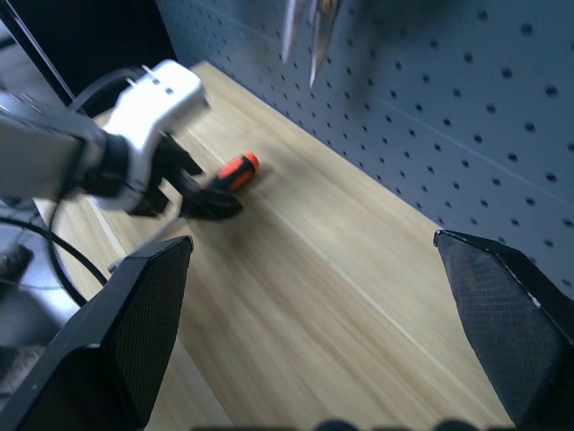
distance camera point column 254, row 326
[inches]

about 11.5 inches

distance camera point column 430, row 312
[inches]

about 11.0 inches

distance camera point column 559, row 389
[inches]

about 2.5 inches

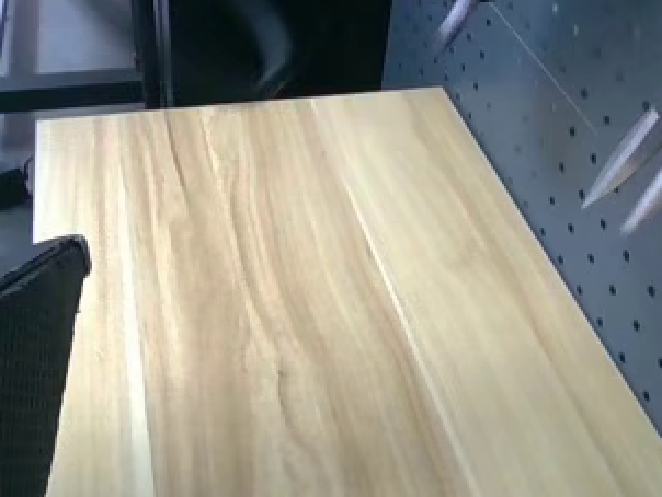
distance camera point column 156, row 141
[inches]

about 22.8 inches

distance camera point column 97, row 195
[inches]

about 21.0 inches

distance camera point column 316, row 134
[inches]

about 23.4 inches

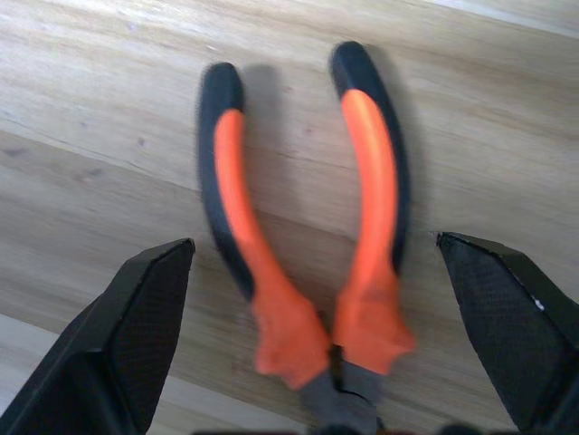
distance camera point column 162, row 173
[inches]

about 4.5 inches

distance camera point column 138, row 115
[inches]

about 4.5 inches

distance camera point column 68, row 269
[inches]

about 4.6 inches

